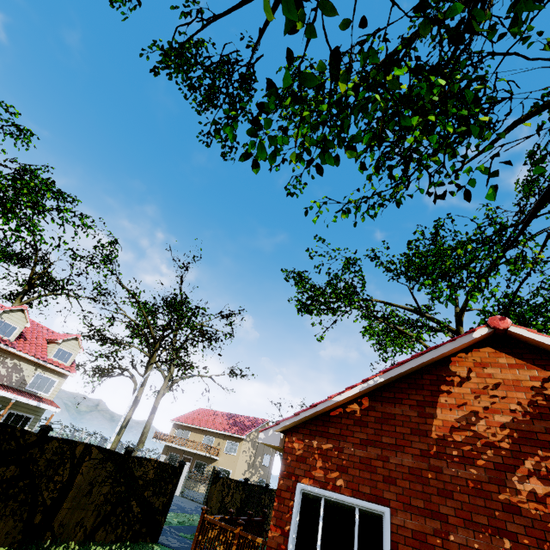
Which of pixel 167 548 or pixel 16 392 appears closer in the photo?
pixel 167 548

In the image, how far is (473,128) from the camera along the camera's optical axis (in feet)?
14.5

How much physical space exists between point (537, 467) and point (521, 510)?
79cm

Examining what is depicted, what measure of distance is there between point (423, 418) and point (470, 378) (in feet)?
4.71

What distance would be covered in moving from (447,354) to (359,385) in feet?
7.36

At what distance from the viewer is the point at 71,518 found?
8.13 m

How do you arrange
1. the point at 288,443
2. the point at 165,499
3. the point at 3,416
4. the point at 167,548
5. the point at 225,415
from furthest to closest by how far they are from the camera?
the point at 225,415 > the point at 3,416 > the point at 165,499 > the point at 167,548 > the point at 288,443

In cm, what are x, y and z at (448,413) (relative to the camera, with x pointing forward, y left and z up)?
(606, -382, -306)

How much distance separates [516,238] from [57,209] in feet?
50.2

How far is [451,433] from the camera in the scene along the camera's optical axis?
5828 millimetres

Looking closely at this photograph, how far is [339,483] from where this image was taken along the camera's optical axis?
20.0ft

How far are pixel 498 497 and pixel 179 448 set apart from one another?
39677 mm

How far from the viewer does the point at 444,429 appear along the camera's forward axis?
592cm

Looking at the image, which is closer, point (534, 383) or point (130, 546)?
point (534, 383)

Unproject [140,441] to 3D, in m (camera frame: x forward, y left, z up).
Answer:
(40.34, 19.73, -24.40)

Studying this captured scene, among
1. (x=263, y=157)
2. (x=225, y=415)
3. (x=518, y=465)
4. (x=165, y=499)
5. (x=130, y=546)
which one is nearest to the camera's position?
(x=263, y=157)

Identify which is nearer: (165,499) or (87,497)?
(87,497)

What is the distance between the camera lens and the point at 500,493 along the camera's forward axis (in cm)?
502

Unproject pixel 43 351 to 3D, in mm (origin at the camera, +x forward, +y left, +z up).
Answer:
(24203, 20384, -6769)

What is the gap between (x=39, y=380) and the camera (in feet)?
77.0

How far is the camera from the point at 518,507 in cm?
483

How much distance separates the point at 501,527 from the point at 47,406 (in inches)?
1136

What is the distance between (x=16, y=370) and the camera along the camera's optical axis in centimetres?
2220
